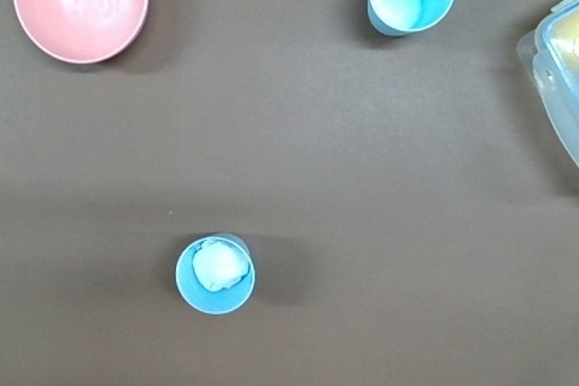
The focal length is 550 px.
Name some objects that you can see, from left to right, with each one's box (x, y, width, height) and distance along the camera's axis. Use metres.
- blue cup: [176, 232, 79, 82]; 0.586 m
- white crumpled item: [192, 239, 57, 53]; 0.605 m

